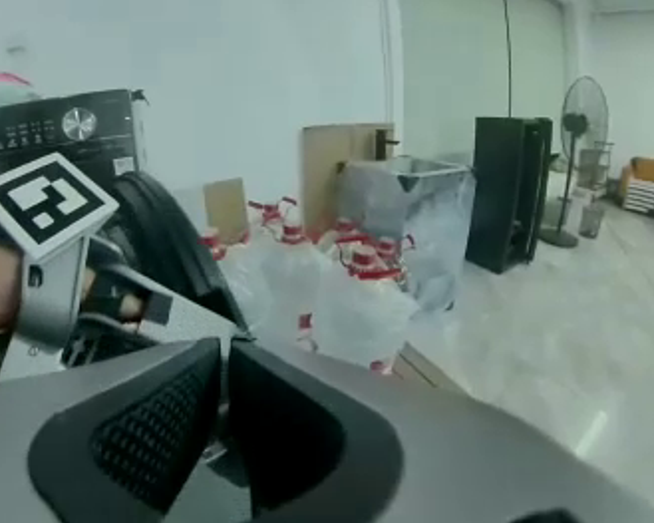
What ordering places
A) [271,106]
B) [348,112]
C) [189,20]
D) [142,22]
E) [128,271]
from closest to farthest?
[128,271], [142,22], [189,20], [271,106], [348,112]

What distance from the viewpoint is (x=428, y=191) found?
4.363 ft

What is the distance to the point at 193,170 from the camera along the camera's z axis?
125.3 centimetres

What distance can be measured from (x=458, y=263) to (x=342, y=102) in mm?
1069

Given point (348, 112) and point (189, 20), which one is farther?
point (348, 112)

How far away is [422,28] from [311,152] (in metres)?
1.353

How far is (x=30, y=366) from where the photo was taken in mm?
101

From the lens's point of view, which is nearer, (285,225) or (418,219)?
(285,225)

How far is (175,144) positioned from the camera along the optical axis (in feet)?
3.800

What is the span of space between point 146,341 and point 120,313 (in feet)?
0.071

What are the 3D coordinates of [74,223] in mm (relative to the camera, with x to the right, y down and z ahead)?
(-130, -14, 119)

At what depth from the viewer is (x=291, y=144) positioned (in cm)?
147.1

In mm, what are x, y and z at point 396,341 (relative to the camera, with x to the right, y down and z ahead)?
(187, 210, 843)

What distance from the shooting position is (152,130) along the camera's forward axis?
1072 mm

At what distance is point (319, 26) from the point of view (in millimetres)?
1288

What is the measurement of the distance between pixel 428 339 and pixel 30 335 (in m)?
1.668

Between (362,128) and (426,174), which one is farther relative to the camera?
(362,128)

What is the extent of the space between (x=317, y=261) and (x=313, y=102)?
98.9 centimetres

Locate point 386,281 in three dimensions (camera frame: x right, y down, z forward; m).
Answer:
(0.154, 0.052, 0.821)

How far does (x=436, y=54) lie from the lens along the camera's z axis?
77.04 inches

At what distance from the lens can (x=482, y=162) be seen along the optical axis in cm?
206.2

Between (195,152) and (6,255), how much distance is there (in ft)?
4.310

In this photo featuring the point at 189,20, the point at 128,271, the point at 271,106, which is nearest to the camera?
the point at 128,271
